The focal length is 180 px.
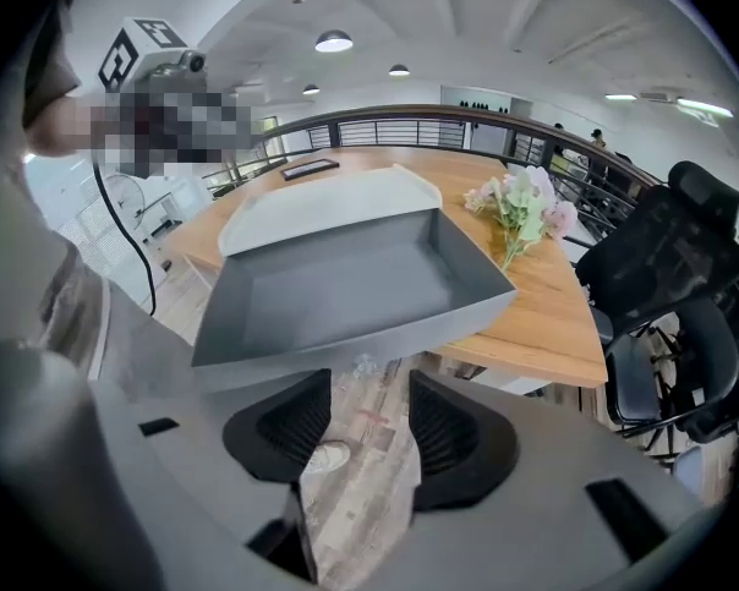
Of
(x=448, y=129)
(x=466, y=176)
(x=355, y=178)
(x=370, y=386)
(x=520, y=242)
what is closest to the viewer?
(x=520, y=242)

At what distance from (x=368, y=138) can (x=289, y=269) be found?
6.914 metres

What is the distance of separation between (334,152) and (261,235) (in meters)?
0.949

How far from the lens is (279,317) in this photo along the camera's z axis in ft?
0.594

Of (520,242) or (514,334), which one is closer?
(514,334)

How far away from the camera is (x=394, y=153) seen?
694mm

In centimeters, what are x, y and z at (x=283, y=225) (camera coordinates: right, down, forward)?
(-9.1, -7.2, 17.6)

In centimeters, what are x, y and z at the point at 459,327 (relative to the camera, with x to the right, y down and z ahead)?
(6.8, 2.5, 13.2)

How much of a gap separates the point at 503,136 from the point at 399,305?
700.3cm

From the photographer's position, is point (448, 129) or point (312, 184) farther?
point (448, 129)

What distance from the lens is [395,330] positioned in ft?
0.359

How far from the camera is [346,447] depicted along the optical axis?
2.187ft

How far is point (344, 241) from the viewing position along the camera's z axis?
0.214 meters

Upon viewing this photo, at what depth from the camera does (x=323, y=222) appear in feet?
0.570

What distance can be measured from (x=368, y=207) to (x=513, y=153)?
657.9 cm

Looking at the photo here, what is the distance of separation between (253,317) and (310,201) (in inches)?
6.01

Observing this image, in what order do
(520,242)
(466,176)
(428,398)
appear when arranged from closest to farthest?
(428,398) → (520,242) → (466,176)

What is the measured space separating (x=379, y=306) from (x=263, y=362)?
0.113m

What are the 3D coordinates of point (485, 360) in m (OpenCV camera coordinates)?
(0.107, 0.062, 0.153)

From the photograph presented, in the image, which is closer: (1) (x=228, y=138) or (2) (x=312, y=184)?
(1) (x=228, y=138)

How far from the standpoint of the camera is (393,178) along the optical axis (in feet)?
0.762

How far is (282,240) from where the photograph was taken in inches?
6.77

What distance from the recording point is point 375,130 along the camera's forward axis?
4.691 meters
